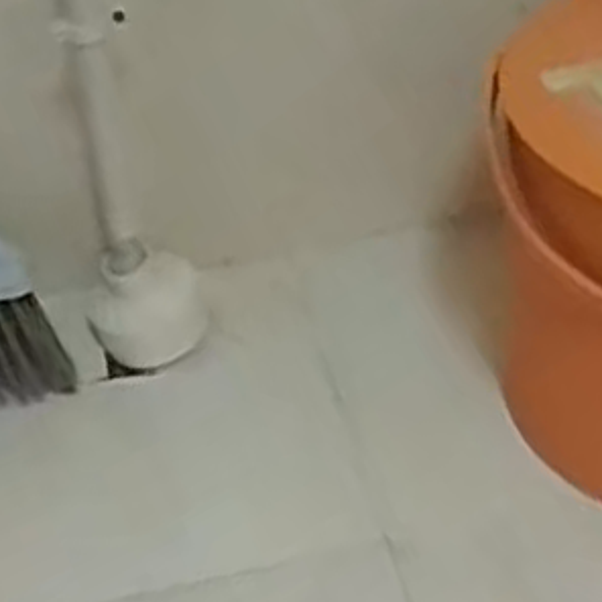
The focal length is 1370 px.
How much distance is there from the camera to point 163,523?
948 mm

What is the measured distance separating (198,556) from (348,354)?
17.5 centimetres

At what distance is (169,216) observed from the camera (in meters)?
0.99

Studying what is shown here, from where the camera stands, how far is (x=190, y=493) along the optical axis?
95.4 cm

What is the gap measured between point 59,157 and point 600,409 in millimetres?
409

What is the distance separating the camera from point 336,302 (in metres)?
1.01

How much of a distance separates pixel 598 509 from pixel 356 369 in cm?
18.9

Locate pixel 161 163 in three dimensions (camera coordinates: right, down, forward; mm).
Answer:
(-99, -97, 961)

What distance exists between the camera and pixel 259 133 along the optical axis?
979mm

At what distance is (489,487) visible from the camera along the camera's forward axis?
3.022 ft

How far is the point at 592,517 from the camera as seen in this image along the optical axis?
0.90 meters

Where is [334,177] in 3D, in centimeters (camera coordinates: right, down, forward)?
(2.5, -9.3, 102.5)

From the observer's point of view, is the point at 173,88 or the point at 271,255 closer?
the point at 173,88

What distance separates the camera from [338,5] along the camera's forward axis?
928mm

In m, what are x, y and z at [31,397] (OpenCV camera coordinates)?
(-0.195, 0.070, 0.993)

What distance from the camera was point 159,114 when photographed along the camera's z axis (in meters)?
0.93

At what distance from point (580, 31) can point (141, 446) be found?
1.352 feet

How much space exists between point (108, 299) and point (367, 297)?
0.19m

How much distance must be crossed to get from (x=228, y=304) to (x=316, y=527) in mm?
190
